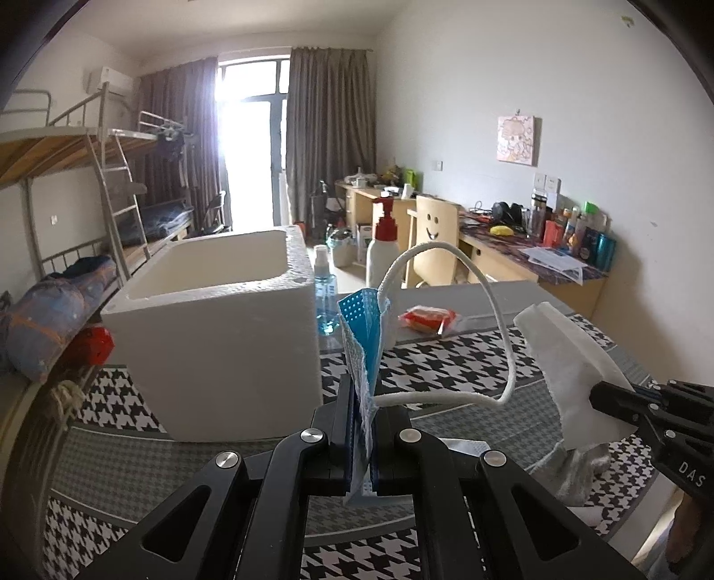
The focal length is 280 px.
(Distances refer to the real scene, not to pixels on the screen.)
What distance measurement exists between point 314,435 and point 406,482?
3.1 cm

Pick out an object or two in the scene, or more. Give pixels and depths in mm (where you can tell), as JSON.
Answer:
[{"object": "pleated nonwoven face mask", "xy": [364, 338]}, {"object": "matt grainy foam box", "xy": [222, 338], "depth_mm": 168}]

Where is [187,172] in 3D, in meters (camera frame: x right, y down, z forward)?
(-2.011, -1.615, 2.458)

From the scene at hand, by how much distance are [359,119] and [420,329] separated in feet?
11.725

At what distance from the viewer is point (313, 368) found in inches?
8.00

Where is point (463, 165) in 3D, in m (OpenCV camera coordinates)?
(0.732, -1.014, 1.631)

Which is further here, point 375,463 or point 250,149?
point 250,149

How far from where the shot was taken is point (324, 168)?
3176 mm

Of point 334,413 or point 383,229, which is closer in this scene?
point 334,413

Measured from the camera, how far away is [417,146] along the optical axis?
217.4 cm

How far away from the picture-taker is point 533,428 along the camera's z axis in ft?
0.779

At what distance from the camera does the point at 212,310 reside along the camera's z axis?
0.511 feet

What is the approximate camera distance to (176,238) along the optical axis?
8.171 ft

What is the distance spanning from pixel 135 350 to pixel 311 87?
148.10 inches

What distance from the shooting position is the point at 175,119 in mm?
2219

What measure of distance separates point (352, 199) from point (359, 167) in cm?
90.7

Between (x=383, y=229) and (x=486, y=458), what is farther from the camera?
(x=383, y=229)

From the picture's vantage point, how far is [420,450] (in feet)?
0.234
